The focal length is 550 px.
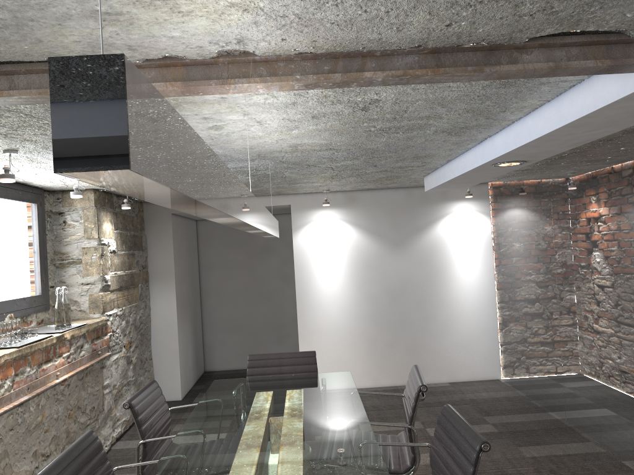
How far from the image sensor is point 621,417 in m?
3.68

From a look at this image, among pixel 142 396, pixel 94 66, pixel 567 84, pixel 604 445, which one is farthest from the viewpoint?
pixel 604 445

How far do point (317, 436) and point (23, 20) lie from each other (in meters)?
1.92

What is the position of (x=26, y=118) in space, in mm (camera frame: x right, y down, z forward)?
(-1200, -493, 2271)

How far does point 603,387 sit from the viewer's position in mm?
3895

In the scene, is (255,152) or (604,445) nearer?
(255,152)

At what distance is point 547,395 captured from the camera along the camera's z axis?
484cm

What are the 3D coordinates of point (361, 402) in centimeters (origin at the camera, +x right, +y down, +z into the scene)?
(23, 88, 291)

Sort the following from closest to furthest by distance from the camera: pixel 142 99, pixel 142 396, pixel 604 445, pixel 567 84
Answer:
pixel 142 99, pixel 567 84, pixel 142 396, pixel 604 445

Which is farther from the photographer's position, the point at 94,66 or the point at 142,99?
the point at 142,99

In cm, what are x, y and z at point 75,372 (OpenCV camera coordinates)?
(-167, 93, 379)

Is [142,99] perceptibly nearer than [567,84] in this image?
Yes

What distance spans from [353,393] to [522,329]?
2.84 m

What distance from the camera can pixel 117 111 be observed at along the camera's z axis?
53 centimetres

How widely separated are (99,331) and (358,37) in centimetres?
363

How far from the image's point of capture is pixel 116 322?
4.81 m

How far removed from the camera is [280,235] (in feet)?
24.0

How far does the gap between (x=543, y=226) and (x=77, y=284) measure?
13.0ft

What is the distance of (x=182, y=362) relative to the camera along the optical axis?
6063 mm

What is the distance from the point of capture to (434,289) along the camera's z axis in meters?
5.98

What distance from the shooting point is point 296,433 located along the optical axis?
97.8 inches

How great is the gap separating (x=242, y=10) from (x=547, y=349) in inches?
170

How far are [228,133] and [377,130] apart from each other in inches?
30.9
